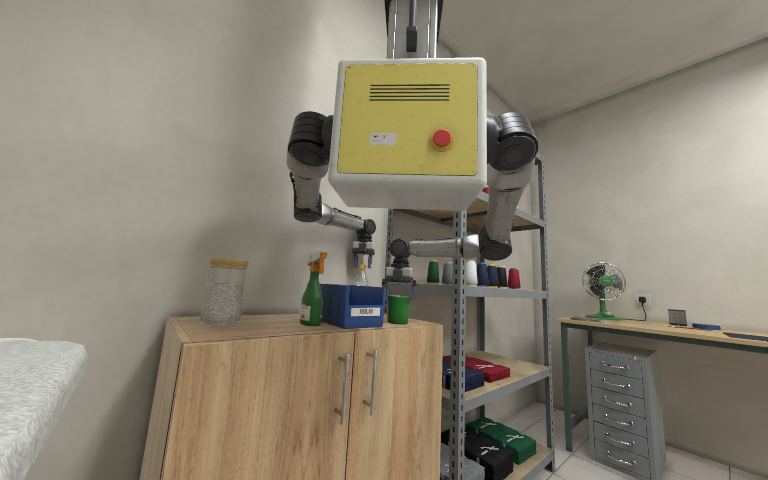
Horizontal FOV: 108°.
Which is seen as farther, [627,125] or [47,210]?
[627,125]

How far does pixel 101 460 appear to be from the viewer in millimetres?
738

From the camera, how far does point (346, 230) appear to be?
1301mm

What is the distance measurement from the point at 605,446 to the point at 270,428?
1.939 metres

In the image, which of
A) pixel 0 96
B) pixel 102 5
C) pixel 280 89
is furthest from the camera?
pixel 280 89

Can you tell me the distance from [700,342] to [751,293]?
731 mm

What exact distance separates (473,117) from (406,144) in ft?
0.446

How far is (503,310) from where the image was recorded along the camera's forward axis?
2195mm

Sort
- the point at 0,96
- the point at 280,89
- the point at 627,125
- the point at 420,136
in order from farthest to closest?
1. the point at 627,125
2. the point at 280,89
3. the point at 0,96
4. the point at 420,136

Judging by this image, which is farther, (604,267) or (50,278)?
(604,267)

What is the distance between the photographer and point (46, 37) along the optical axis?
0.737m

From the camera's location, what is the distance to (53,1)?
2.463ft

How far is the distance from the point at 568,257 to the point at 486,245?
1.979 m

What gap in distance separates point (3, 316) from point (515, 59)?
2.745m

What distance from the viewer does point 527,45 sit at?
1.915 m

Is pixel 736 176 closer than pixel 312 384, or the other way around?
pixel 312 384

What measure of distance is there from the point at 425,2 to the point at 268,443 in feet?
3.391

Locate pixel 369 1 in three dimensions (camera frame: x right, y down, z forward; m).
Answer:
(-0.079, -1.296, 1.521)

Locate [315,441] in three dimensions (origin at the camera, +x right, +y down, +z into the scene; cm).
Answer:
(-16.8, 49.4, 68.7)

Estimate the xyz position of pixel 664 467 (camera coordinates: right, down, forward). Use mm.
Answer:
(1590, 1289, 1587)

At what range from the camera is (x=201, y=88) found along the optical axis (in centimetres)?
96.2

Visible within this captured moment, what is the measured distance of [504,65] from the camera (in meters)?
2.095

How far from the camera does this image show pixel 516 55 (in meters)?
2.001
